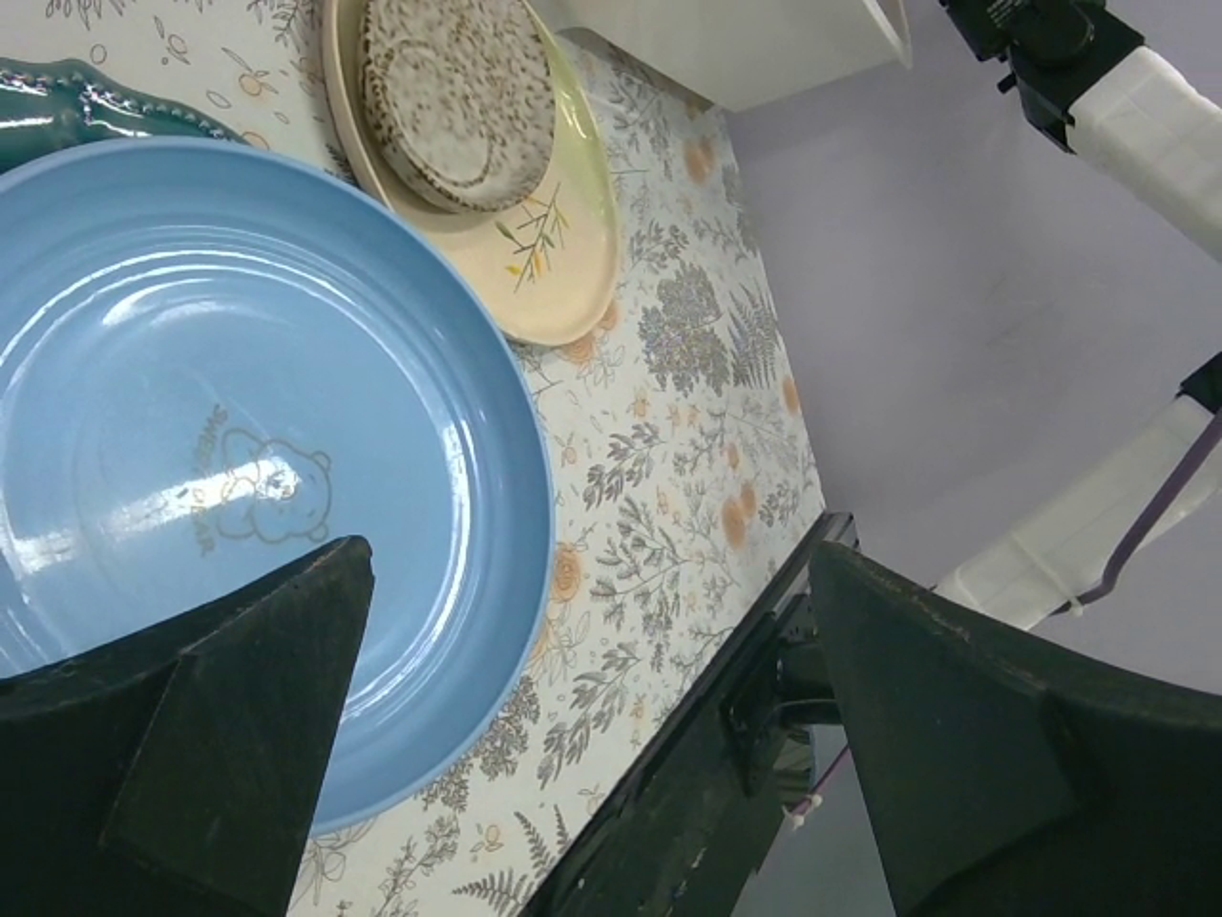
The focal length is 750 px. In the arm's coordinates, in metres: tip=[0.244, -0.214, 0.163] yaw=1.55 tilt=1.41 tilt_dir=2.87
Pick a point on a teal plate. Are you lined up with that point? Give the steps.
Teal plate: at (77, 106)
Going straight down, the gripper lands at: (218, 620)
Offset right in the picture ≈ -0.077 m
Offset up in the picture ≈ 0.124 m
Picture right, in the arm's axes = (cos(yaw), sin(yaw)) = (cos(1.55), sin(1.55)) = (0.021, 1.000)
Picture up, in the arm's axes = (-sin(yaw), cos(yaw)) = (-1.000, 0.021)
Move = offset right * picture right + offset up * picture up = -0.077 * (0.021, 1.000) + 0.124 * (-1.000, 0.021) = (-0.126, -0.074) m
Goal = tip + move = (0.244, -0.214) + (-0.126, -0.074) = (0.118, -0.288) m
Length of the move = sqrt((-0.126)^2 + (-0.074)^2) = 0.146 m
Lined up (within 0.02 m)? 0.146 >= 0.02, so no
